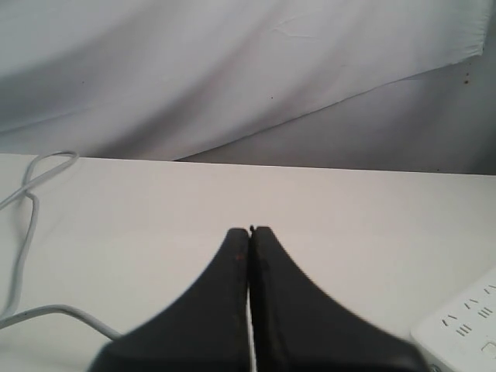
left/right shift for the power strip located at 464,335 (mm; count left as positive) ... -195
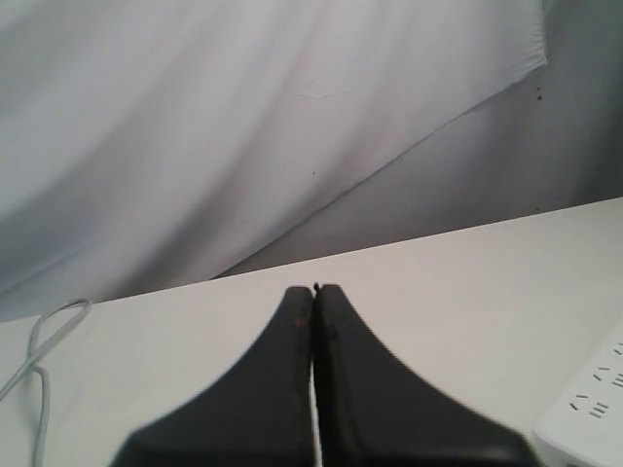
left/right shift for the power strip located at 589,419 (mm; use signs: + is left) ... -197
